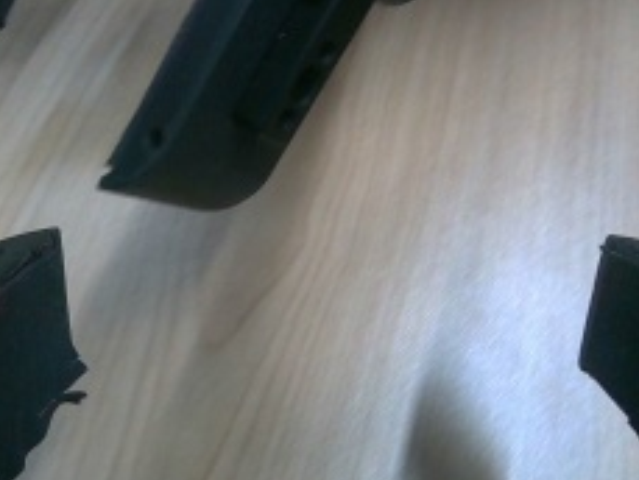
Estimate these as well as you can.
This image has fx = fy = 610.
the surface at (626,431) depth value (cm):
13
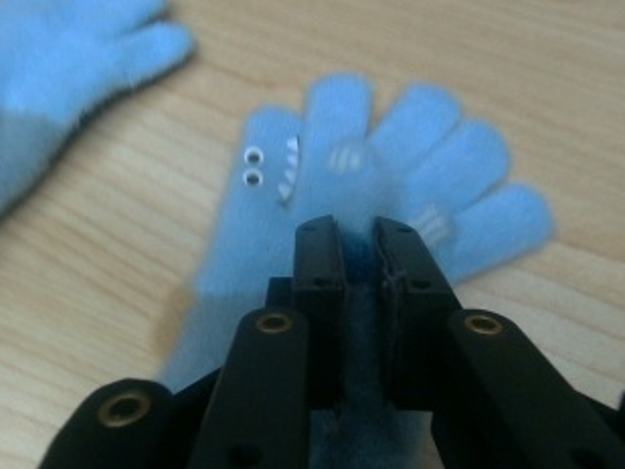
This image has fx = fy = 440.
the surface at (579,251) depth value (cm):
12
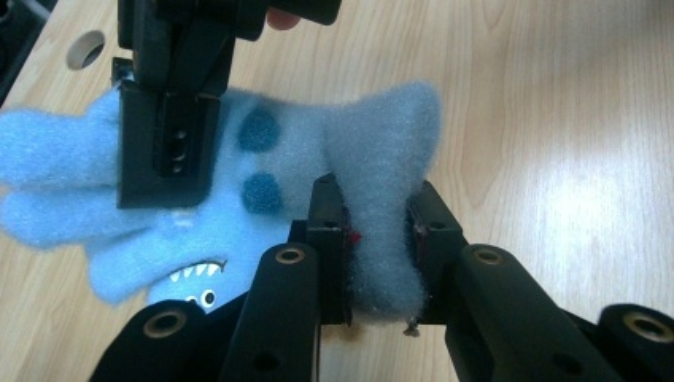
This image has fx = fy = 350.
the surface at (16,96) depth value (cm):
36
